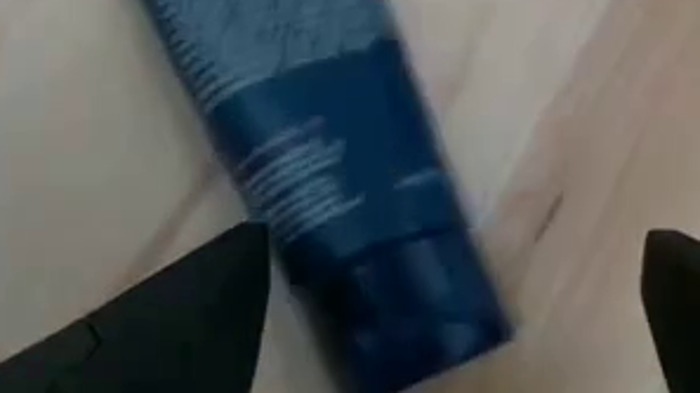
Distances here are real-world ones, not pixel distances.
- The spot at pixel (x=672, y=118) from the spot at pixel (x=133, y=180), distance?
- I get 10.4 cm.
- Give the range difference of the spot at pixel (x=133, y=180) relative to the spot at pixel (x=387, y=316).
- The spot at pixel (x=133, y=180) sits 2.1 cm further back.
- Is it the spot at pixel (x=672, y=118) or the spot at pixel (x=293, y=76) that's closer to the camera?
- The spot at pixel (x=293, y=76) is closer to the camera.
- What depth does the camera see the spot at pixel (x=637, y=285) at?
- About 14.4 cm from the camera.
- Which has the larger depth value, the spot at pixel (x=319, y=300) or the spot at pixel (x=656, y=384)?
- The spot at pixel (x=656, y=384), I'd say.
- Could you tell me how far apart the spot at pixel (x=637, y=285) and the spot at pixel (x=656, y=384) really are?
- That's roughly 1.8 cm.
